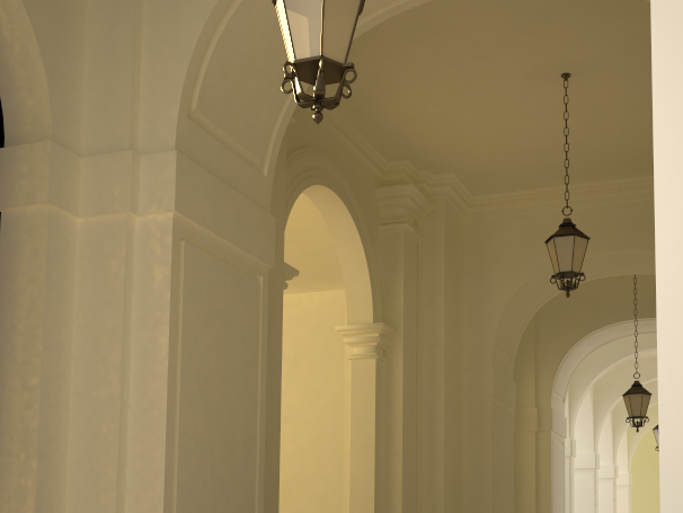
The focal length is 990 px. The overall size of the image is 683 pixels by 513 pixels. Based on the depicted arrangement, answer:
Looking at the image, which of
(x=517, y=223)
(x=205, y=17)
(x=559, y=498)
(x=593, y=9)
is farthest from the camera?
(x=559, y=498)

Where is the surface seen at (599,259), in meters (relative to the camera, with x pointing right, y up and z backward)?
(3.84, -0.04, -14.80)

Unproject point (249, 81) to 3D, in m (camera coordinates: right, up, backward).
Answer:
(-0.68, 1.28, -7.91)

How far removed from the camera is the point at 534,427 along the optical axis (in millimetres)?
18396

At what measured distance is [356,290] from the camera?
43.4 ft

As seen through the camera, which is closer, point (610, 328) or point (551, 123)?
point (551, 123)

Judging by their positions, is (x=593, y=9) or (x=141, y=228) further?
(x=593, y=9)

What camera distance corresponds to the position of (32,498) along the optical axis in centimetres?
635

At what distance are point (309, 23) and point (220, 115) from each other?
2.92m

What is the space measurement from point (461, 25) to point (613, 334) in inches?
406

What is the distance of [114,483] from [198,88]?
2.85m

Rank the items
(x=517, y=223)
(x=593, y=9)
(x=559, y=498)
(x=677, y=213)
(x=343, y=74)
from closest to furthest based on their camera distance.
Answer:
1. (x=677, y=213)
2. (x=343, y=74)
3. (x=593, y=9)
4. (x=517, y=223)
5. (x=559, y=498)

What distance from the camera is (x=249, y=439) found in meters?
7.58

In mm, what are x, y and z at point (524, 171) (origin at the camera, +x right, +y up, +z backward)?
(2583, 1170, -14252)

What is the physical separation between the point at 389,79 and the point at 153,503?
6667 mm

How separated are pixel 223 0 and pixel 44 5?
1.18 m

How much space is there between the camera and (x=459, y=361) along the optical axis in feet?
47.7

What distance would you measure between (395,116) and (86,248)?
6.34 meters

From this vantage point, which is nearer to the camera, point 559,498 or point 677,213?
point 677,213

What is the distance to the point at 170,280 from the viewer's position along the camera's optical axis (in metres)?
6.85

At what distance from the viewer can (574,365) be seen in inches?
771

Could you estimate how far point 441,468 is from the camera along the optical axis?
13416 mm

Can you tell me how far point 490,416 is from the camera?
1436 cm
